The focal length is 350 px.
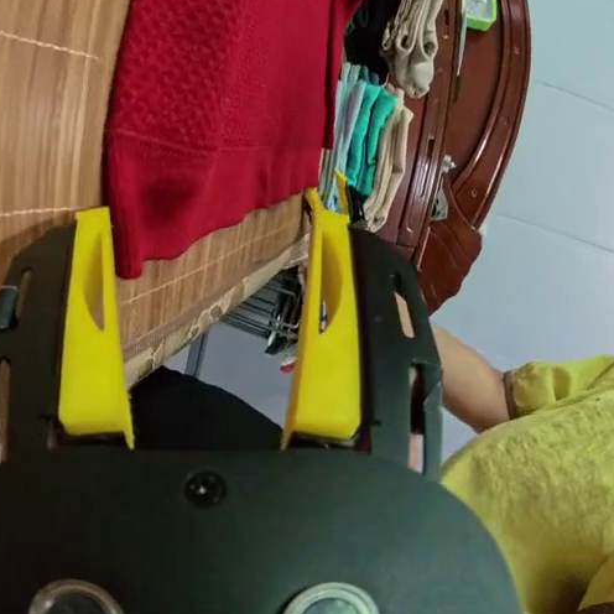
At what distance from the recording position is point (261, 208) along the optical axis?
0.486 meters

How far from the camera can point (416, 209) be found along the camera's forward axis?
1.434m

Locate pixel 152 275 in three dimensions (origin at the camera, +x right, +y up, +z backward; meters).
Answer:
(-0.125, 0.023, -0.267)

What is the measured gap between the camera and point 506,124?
139.4 cm

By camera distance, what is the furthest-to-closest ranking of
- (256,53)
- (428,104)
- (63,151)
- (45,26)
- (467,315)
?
(467,315) > (428,104) > (256,53) > (63,151) > (45,26)

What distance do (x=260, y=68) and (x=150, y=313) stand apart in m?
0.286

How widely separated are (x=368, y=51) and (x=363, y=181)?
1.181 feet

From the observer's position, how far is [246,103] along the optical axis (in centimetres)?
31.4

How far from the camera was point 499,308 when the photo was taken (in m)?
1.825

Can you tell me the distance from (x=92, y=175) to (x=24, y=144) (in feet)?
0.177

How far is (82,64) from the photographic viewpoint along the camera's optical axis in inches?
4.88

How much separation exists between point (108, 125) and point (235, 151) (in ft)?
0.591

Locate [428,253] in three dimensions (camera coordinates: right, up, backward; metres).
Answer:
(0.595, 0.232, -1.674)

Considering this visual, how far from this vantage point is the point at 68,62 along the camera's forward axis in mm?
115

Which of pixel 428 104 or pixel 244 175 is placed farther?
pixel 428 104

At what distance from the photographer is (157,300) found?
0.963ft

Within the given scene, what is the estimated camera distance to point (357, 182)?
85.8cm

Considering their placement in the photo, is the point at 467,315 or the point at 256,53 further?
the point at 467,315

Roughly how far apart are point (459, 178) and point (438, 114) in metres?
0.354

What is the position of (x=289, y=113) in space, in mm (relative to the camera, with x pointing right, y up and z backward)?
(-15, 281, -465)

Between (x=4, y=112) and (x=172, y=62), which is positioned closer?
(x=4, y=112)

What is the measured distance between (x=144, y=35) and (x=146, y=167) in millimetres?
85

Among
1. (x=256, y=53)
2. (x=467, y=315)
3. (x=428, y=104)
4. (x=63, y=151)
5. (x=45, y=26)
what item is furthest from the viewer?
(x=467, y=315)
